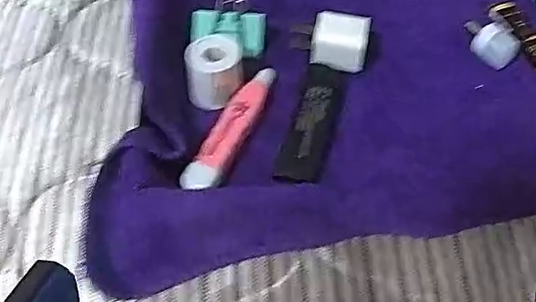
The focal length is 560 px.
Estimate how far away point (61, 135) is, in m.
0.300
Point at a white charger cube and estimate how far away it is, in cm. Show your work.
Location: (344, 38)
Edge pixels: (335, 69), (344, 13)
Apparent span = √((344 − 335)² + (69 − 13)²) = 57 px
Physical span ≈ 3.3 cm
Distance from the camera = focal length × physical span ÷ apparent span = 560 × 3.3 ÷ 57 = 32.4 cm
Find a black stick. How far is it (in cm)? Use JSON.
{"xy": [314, 130], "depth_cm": 29.6}
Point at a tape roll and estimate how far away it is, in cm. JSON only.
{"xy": [214, 70], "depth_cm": 29.3}
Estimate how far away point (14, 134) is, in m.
0.298
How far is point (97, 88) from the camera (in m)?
0.325
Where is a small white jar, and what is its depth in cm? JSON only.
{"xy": [491, 43], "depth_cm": 33.7}
